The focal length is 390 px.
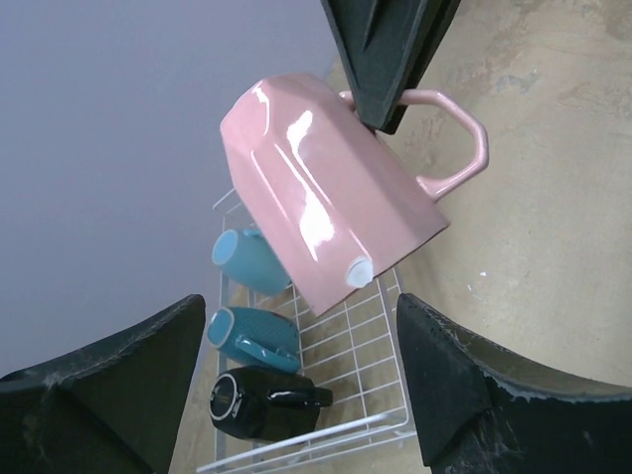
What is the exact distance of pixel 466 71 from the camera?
0.589 metres

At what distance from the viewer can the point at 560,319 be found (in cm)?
36.8

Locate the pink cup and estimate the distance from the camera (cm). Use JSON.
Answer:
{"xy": [326, 193], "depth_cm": 16.5}

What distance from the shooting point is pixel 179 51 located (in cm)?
66.5

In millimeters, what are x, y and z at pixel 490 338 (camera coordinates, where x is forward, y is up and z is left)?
(405, -108, -185)

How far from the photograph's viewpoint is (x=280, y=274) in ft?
1.890

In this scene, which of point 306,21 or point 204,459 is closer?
point 204,459

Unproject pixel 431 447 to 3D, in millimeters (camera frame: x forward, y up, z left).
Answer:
(105, -58, -32)

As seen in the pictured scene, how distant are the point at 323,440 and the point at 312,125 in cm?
44.0

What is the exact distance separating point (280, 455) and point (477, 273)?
357 mm

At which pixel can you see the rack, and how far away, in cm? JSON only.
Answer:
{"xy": [356, 347], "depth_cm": 50.9}

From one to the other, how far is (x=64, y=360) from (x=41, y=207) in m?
0.589

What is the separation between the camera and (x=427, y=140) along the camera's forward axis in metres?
0.583

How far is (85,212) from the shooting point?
1.959 feet

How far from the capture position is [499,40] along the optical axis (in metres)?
0.569

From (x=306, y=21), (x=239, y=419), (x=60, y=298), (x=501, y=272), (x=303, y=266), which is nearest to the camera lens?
(x=303, y=266)

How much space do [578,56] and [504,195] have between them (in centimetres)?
20.1

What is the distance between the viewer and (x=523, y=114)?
0.490 m

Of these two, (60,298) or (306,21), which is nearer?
(60,298)
